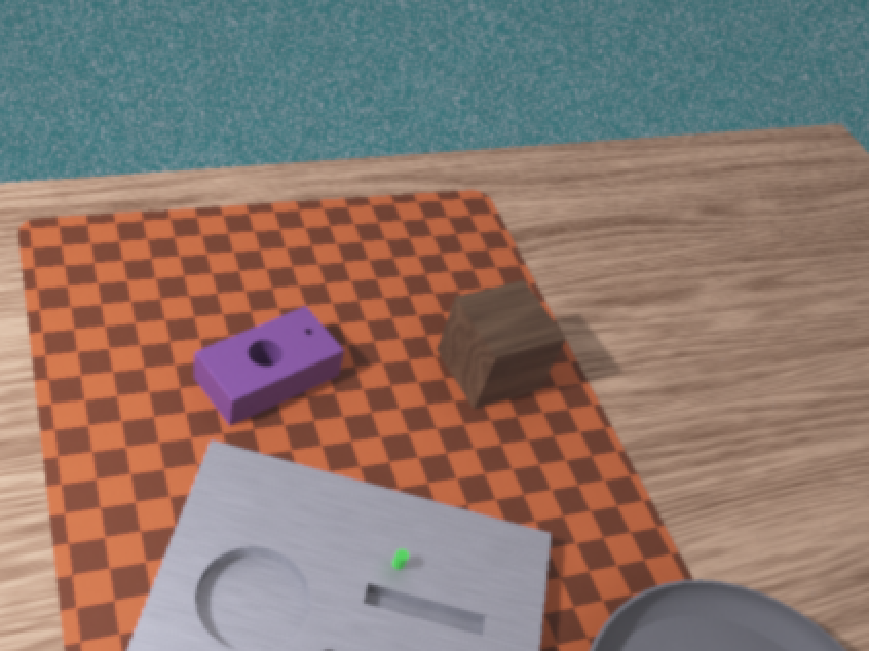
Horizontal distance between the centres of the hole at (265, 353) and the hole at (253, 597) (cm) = 12.3
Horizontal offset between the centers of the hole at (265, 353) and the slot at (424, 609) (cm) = 14.4
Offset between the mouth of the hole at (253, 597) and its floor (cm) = 0.8
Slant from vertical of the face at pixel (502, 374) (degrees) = 0
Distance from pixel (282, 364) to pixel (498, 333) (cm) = 10.5
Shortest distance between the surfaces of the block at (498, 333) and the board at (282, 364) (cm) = 5.8
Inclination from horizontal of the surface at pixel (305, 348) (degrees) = 0
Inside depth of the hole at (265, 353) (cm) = 1.7
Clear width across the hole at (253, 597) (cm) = 4.7
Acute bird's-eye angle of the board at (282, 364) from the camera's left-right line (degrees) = 39
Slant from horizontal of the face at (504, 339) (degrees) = 0
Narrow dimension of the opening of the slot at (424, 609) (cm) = 1.0
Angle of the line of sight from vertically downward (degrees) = 44
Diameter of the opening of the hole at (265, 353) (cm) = 1.7
